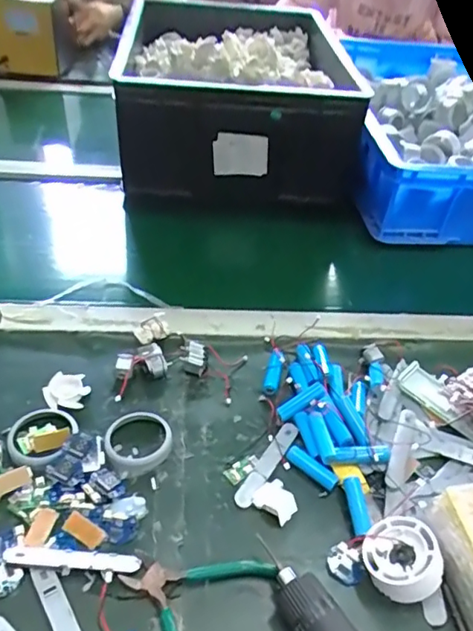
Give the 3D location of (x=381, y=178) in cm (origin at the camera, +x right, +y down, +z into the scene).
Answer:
(20.4, -19.2, 76.1)

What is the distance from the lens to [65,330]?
1.913 ft

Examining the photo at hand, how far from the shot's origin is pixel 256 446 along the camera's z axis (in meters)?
0.495

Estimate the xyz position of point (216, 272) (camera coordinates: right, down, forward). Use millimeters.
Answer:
(-30, -66, 835)

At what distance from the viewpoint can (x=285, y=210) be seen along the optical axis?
31.86 inches

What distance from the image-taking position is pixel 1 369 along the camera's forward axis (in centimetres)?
54.1

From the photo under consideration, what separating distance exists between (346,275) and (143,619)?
0.566 meters

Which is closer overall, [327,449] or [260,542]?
[260,542]

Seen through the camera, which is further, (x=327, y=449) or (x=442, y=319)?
(x=442, y=319)

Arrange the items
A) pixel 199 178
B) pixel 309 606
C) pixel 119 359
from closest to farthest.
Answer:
pixel 309 606, pixel 119 359, pixel 199 178

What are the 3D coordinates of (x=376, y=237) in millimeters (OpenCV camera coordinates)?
(195, -108, 752)

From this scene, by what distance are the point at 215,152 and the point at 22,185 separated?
0.299 metres

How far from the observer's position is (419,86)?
2.958ft

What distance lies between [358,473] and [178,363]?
204 mm

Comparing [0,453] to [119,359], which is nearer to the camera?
[0,453]

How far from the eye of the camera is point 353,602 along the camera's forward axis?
0.402m

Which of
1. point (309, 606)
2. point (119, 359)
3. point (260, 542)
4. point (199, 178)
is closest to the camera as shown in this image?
point (309, 606)

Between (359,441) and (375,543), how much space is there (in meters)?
0.095

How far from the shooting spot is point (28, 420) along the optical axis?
1.594 feet

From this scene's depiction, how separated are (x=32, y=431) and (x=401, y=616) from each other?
334 millimetres

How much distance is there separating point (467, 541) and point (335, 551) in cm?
9.6

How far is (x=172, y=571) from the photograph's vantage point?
15.64 inches

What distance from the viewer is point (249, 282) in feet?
2.747
